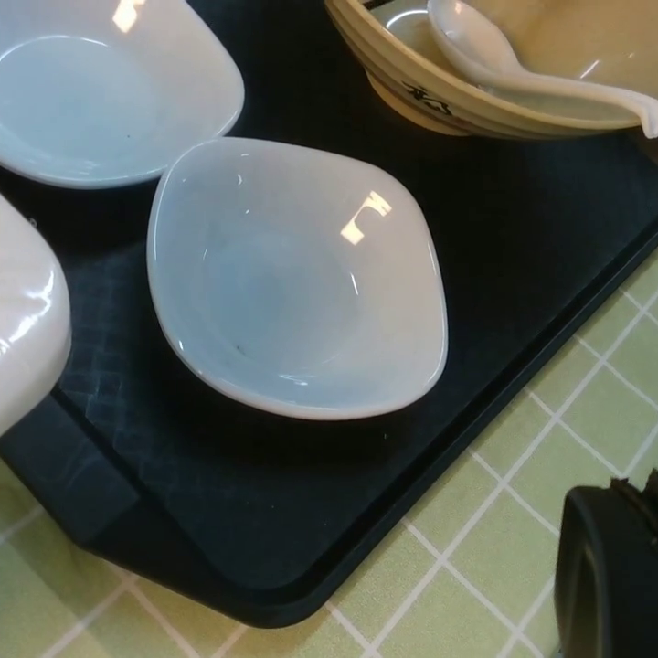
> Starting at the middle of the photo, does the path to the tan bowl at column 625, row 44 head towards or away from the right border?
Towards.
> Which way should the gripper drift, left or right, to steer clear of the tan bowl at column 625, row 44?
Left.
